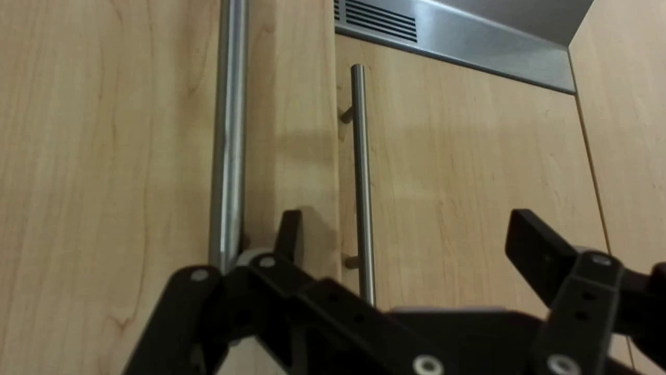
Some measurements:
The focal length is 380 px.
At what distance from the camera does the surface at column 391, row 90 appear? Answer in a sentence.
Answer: The camera sees the surface at column 391, row 90 at a depth of 37.9 cm.
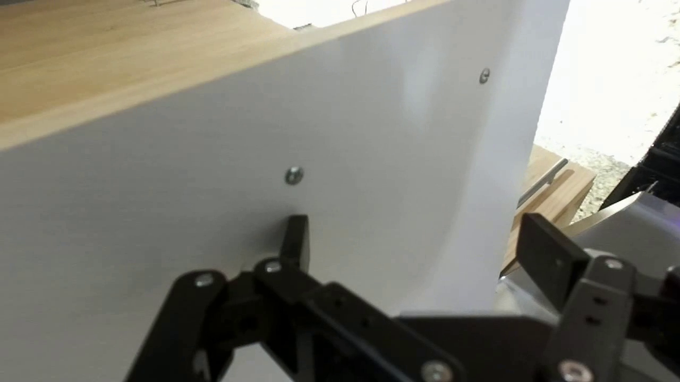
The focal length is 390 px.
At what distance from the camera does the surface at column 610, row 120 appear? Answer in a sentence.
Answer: The camera sees the surface at column 610, row 120 at a depth of 114.5 cm.
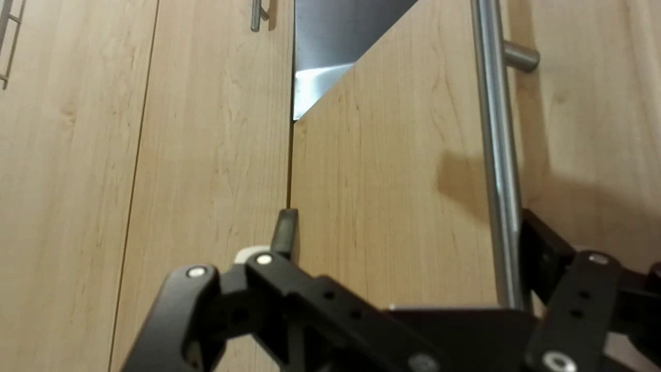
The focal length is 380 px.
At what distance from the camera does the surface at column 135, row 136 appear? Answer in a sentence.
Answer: The camera sees the surface at column 135, row 136 at a depth of 57.7 cm.
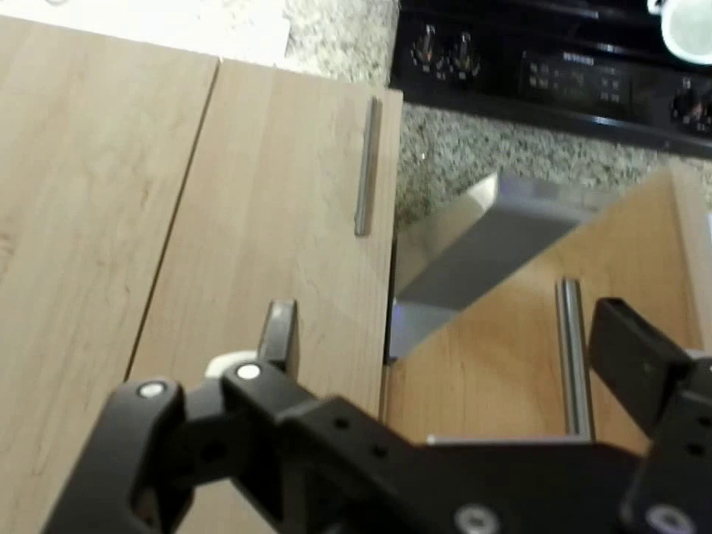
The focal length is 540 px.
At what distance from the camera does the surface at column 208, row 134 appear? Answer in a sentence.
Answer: The camera sees the surface at column 208, row 134 at a depth of 67.4 cm.
